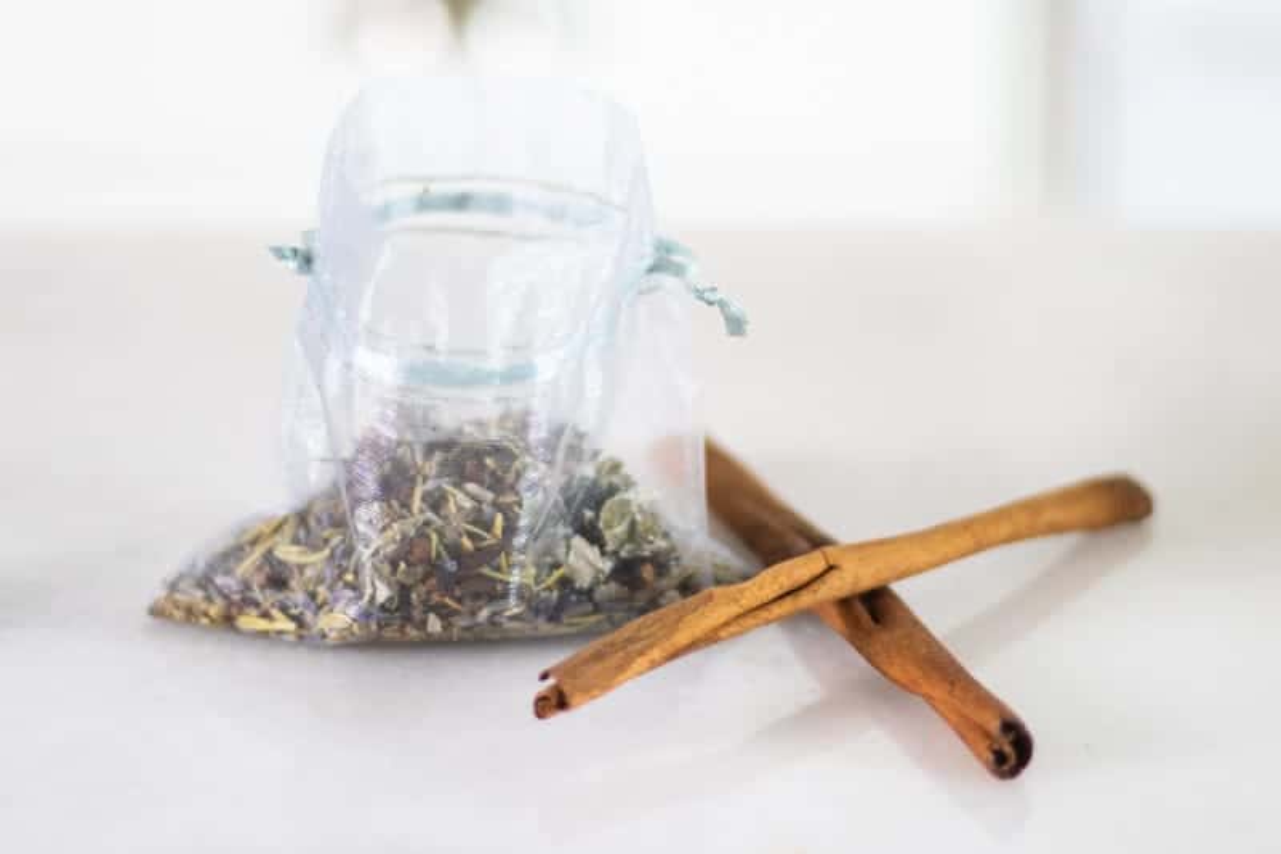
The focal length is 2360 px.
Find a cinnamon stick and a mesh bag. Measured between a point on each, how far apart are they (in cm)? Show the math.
Cinnamon stick: pixel (827, 582), depth ≈ 31.4 cm
Mesh bag: pixel (479, 386), depth ≈ 31.5 cm
Difference across the image ≈ 5.3 cm
Depth difference = 31.5 − 31.4 = 0.1 cm
Distance = √(difference across the image² + depth difference²) = √(5.3² + 0.1²) = 5.3 cm
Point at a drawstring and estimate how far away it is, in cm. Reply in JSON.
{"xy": [662, 265], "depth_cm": 32.2}
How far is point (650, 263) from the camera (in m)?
0.322
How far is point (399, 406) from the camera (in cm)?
31.7
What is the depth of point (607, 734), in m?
0.293
